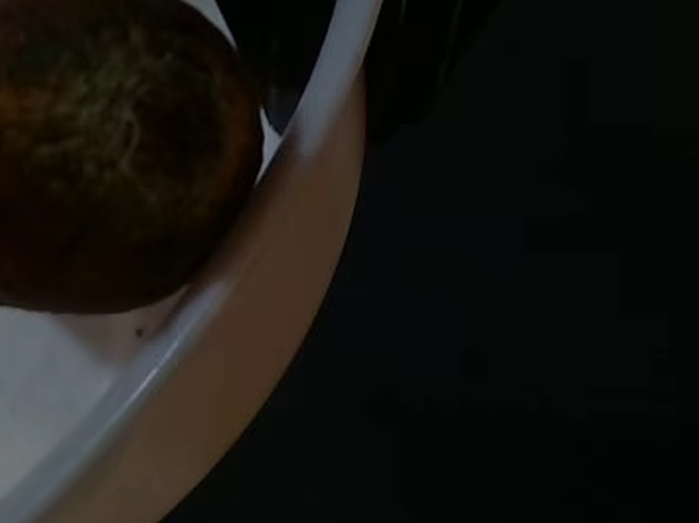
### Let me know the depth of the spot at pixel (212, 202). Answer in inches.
2.9 in.

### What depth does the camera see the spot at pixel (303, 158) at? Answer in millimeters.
71 mm.

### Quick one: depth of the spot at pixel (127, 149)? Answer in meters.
0.073 m.

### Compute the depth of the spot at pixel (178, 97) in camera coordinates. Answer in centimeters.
7.5 cm.

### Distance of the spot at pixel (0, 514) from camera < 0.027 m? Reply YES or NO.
NO.

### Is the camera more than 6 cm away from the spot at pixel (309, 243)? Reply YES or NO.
YES.

